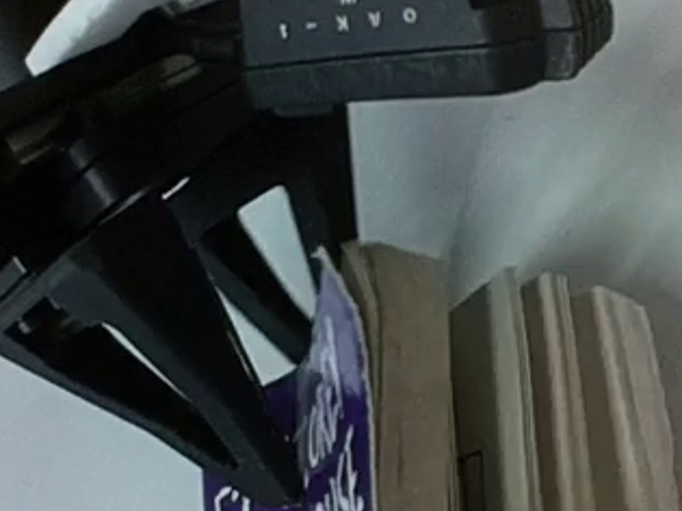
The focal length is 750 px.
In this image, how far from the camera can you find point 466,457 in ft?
0.45

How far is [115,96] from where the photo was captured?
0.13 m

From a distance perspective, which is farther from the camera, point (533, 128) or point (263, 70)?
point (533, 128)

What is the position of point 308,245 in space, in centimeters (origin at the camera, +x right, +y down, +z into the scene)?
(-0.8, -0.2, 17.6)

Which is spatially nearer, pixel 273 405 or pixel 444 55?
pixel 444 55

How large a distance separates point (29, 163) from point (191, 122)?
34mm

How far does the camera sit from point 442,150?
0.23 metres

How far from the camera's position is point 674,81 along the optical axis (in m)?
0.19

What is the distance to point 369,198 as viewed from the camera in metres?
0.24

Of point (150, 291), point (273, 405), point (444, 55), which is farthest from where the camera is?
point (273, 405)

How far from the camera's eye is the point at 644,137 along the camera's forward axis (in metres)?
0.19

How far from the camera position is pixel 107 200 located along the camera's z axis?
0.416ft

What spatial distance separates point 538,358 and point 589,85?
10.8 centimetres

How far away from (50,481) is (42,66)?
0.704 ft

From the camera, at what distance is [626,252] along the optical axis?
18.7cm

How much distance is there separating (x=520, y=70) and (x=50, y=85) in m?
0.08

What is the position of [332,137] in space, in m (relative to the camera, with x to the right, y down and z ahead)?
(-0.002, -0.028, 0.173)

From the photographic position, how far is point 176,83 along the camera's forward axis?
14.2 centimetres

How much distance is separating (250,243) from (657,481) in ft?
0.40

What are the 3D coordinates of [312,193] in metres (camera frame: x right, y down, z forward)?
(-0.006, -0.014, 0.169)

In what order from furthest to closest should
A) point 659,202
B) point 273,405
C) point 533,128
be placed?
1. point 533,128
2. point 659,202
3. point 273,405

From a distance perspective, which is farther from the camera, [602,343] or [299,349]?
[299,349]

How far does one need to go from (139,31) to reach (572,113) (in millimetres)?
129
